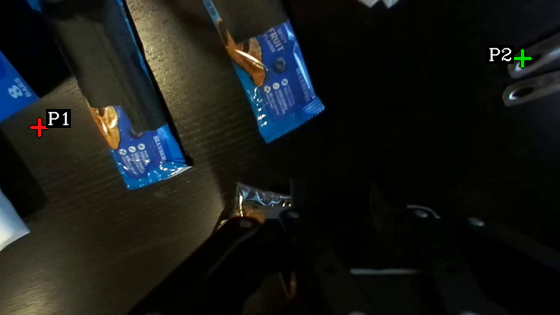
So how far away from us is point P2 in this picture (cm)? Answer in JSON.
{"estimate_cm": 24.0}
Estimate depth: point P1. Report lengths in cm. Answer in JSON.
{"estimate_cm": 22.2}
